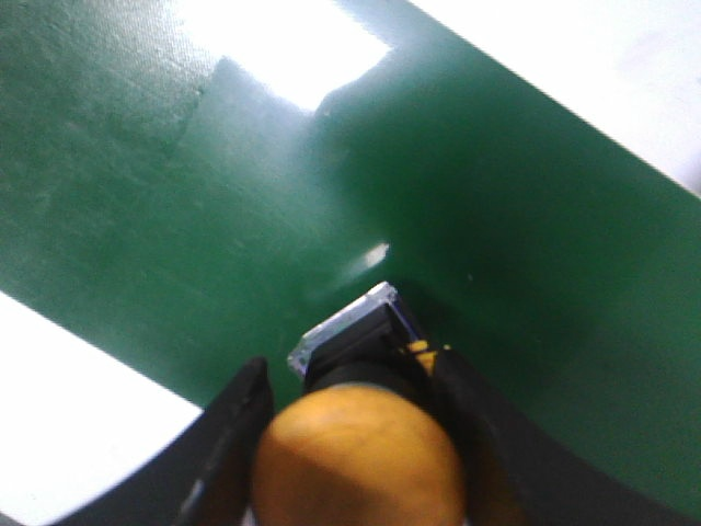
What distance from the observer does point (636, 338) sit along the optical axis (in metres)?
0.177

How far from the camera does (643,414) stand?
7.22 inches

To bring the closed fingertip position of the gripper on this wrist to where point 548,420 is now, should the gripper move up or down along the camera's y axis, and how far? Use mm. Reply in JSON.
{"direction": "down", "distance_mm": 26}

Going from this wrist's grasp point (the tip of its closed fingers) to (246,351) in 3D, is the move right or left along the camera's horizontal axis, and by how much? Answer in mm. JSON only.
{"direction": "left", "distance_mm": 37}

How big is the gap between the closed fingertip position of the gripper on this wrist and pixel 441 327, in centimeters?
7.0

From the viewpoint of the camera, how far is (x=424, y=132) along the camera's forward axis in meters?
0.165

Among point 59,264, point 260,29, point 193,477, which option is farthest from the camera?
point 59,264

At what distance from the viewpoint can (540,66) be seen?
0.740 feet

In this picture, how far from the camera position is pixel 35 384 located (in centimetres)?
27.0

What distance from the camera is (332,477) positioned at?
82mm

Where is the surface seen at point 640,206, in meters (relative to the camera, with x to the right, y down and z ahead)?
(0.090, -0.013, 0.167)

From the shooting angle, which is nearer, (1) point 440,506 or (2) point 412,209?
(1) point 440,506

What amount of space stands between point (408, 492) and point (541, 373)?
0.116 metres

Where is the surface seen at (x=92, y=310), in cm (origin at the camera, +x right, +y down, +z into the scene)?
(-8.6, 2.0, 18.4)

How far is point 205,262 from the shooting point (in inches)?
7.03

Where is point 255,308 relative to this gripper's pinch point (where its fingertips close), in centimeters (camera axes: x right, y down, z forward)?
(-3.4, -1.2, 6.5)

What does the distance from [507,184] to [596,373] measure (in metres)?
0.071

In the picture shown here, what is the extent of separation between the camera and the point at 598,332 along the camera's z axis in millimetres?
177

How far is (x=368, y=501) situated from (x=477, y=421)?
0.068ft

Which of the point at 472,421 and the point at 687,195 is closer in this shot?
the point at 472,421

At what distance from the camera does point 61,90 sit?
0.552ft

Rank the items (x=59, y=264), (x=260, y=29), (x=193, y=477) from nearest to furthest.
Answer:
(x=193, y=477) → (x=260, y=29) → (x=59, y=264)

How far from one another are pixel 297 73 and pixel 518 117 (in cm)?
6.8

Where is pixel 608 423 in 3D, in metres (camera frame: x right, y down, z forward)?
(0.089, 0.059, 0.185)

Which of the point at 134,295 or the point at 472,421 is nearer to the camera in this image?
the point at 472,421

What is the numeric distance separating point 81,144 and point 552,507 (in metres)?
0.166
